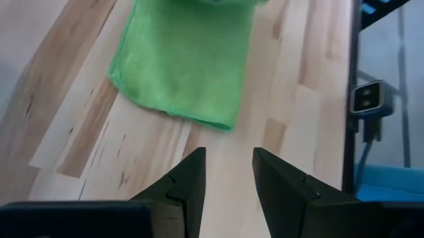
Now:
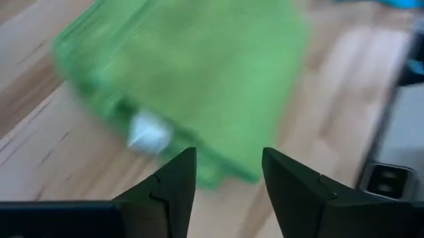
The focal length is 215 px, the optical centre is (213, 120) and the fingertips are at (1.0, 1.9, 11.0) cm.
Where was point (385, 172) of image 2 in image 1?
[364, 90]
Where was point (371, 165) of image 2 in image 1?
[354, 90]
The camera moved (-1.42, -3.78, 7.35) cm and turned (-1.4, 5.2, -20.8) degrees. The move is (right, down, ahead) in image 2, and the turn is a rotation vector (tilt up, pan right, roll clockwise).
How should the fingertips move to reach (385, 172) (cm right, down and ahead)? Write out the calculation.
Same point in image 1: (364, 90)
Lens distortion: small
Corrected for the turn = (364, 90) rotated by (1.4, -5.2, 20.8) degrees = (339, 136)
Parallax in x = 339 - 385 = -46 px
Pixels from centre = 339 - 213 = 126 px
Depth = (focal length * move right - pixels from centre * move ahead) / parallax = (215 * (-1.42) - 126 * 7.35) / (-46) = (-305.3 - 926.1) / (-46) = -1231.4 / (-46) = 26.8 cm
Right of the camera: about 21.8 cm
Down from the camera: about 6.5 cm
From the fingertips = (right, down, depth) - fingertips = (21.8, 6.5, 26.8) - (1.0, 1.9, 11.0) = (20.8, 4.6, 15.8) cm
Between the fingers? no
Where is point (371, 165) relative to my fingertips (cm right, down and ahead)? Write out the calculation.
Same point in image 1: (354, 90)
Lens distortion: small
Corrected for the turn = (354, 90) rotated by (1.4, -5.2, 20.8) degrees = (330, 132)
Parallax in x = 330 - 371 = -41 px
Pixels from centre = 330 - 213 = 117 px
Depth = (focal length * move right - pixels from centre * move ahead) / parallax = (215 * (-1.42) - 117 * 7.35) / (-41) = (-305.3 - 859.95) / (-41) = -1165.25 / (-41) = 28.4 cm
Right of the camera: about 21.2 cm
Down from the camera: about 6.0 cm
From the fingertips = (right, down, depth) - fingertips = (21.2, 6.0, 28.4) - (1.0, 1.9, 11.0) = (20.2, 4.1, 17.4) cm
Between the fingers? no
